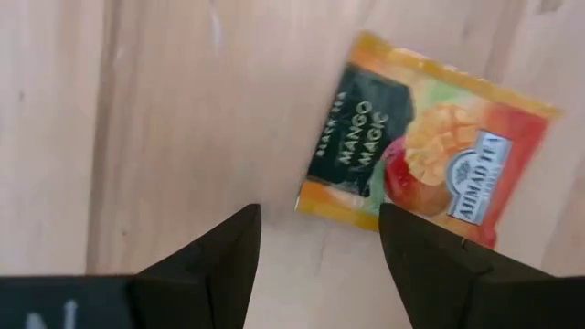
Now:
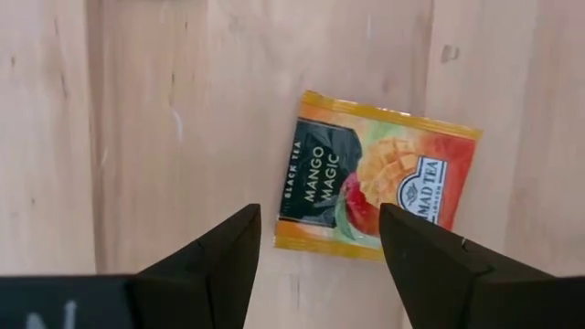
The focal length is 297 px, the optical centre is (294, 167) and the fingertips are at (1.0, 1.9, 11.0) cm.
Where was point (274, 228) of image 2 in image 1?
[299, 189]
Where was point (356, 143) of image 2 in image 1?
[409, 104]
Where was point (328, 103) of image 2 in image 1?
[385, 51]
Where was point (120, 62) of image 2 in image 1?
out of view
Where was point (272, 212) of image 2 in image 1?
[300, 171]
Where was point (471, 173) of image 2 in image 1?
[535, 157]
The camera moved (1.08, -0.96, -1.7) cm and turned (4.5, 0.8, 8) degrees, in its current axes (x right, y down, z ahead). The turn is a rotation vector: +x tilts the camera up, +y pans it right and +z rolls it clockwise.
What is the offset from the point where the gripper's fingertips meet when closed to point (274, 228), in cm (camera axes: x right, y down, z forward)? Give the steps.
Same point in image 1: (299, 189)
Lens distortion: small
Corrected for the turn = (299, 189) rotated by (-4.5, -0.8, -8) degrees = (300, 212)
Parallax in x = 300 - 274 = 26 px
Pixels from centre = 300 - 294 = 6 px
Depth = (focal length * move right - pixels from centre * move ahead) / parallax = (297 * 1.08 - 6 * (-1.7)) / 26 = (320.76 - (-10.2)) / 26 = 330.96 / 26 = 12.7 cm
Right of the camera = (x - centre x) * depth / focal length = (274 - 294) * 12.7 / 297 = -0.9 cm
Down from the camera = (y - centre y) * depth / focal length = (228 - 167) * 12.7 / 297 = 2.6 cm
From the fingertips = (right, down, depth) - fingertips = (-0.9, 2.6, 12.7) - (1.0, 1.9, 11.0) = (-1.9, 0.7, 1.7) cm
Is that point where the fingertips would close? maybe
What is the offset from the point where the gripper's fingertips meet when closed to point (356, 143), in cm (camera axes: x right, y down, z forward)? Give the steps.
Same point in image 1: (409, 104)
Lens distortion: small
Corrected for the turn = (409, 104) rotated by (-4.5, -0.8, -8) degrees = (394, 114)
Parallax in x = 394 - 356 = 38 px
Pixels from centre = 394 - 294 = 100 px
Depth = (focal length * move right - pixels from centre * move ahead) / parallax = (297 * 1.08 - 100 * (-1.7)) / 38 = (320.76 - (-170)) / 38 = 490.76 / 38 = 12.9 cm
Right of the camera = (x - centre x) * depth / focal length = (356 - 294) * 12.9 / 297 = 2.7 cm
Down from the camera = (y - centre y) * depth / focal length = (143 - 167) * 12.9 / 297 = -1.0 cm
From the fingertips = (right, down, depth) - fingertips = (2.7, -1.0, 12.9) - (1.0, 1.9, 11.0) = (1.7, -2.9, 1.9) cm
Is that point where the fingertips would close? no
